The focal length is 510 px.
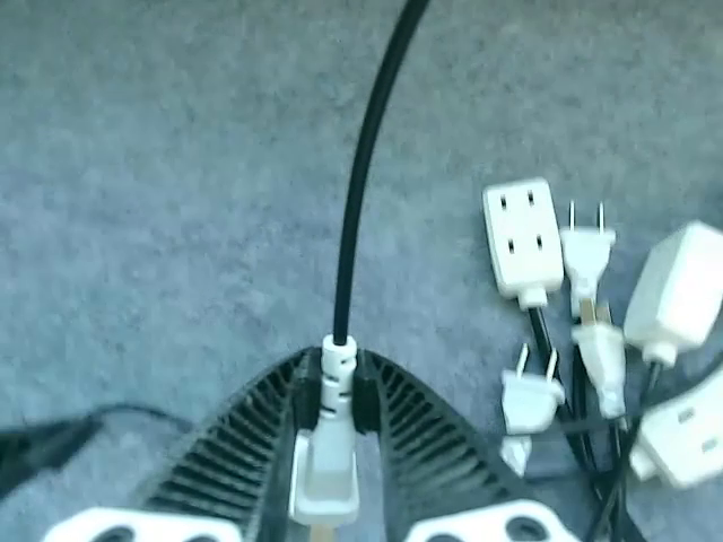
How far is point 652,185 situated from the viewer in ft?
0.777

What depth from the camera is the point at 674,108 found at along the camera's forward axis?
0.247 metres

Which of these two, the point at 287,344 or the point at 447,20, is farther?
the point at 447,20

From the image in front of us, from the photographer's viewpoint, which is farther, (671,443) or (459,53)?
(459,53)

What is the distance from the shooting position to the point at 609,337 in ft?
0.663

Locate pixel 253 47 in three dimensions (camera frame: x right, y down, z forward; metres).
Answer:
(-0.077, -0.141, 0.323)

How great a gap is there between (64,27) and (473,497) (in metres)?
0.435

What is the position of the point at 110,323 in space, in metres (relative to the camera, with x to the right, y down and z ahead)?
(-0.143, 0.028, 0.276)

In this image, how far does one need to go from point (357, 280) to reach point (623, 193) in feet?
0.432

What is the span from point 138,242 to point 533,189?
0.215 m

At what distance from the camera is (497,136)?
0.865 ft

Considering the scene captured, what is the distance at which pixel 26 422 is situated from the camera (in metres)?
0.267

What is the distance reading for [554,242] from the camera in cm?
22.1

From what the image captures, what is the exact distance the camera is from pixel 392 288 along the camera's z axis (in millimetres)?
248

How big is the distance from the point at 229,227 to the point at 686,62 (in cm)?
25.0

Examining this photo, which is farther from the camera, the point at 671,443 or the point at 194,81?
the point at 194,81

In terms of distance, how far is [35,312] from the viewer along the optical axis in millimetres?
290

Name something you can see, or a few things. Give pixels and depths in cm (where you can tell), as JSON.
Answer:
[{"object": "white plug", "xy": [325, 457], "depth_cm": 12.3}, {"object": "black wire", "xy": [360, 169]}]
